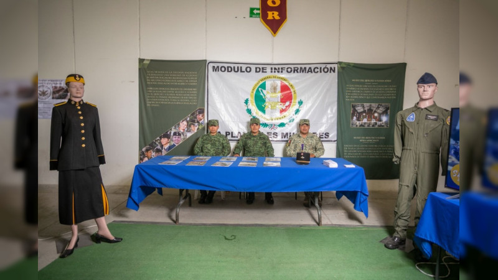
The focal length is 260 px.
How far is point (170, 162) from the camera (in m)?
2.707
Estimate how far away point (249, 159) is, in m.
3.037
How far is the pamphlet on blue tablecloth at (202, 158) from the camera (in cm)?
298.8
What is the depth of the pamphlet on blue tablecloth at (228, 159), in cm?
302.1
